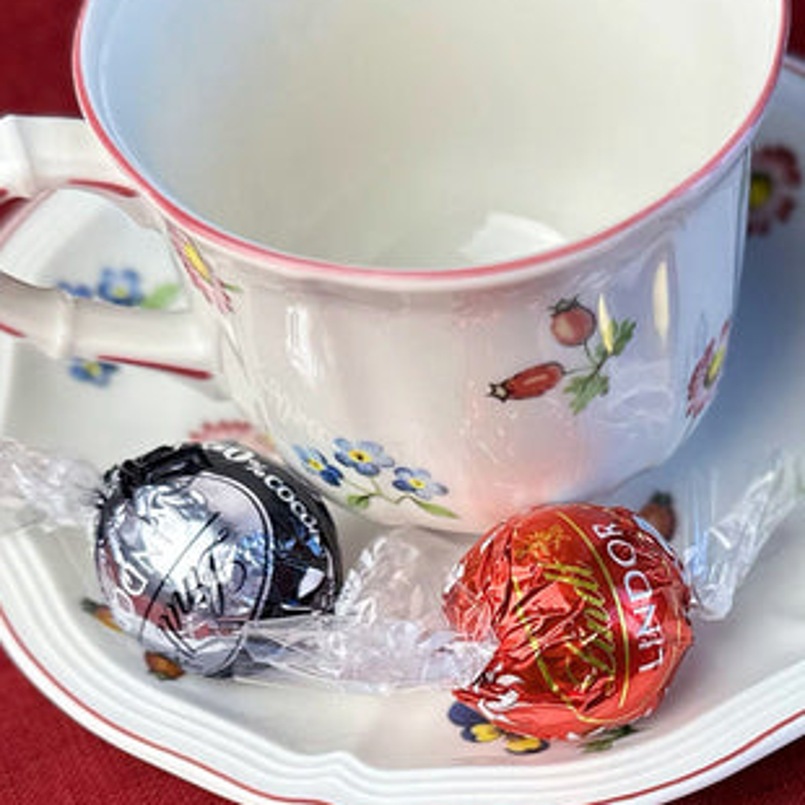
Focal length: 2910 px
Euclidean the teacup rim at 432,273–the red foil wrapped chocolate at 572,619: 0.044 meters
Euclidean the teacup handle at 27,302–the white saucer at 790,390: 0.099 meters
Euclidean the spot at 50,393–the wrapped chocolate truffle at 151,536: 0.046 meters
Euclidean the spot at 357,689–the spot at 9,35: 0.138 meters
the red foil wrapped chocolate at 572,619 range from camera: 0.338 meters
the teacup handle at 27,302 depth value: 0.360 meters
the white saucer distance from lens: 0.384 meters
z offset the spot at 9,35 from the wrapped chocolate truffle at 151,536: 0.082 meters
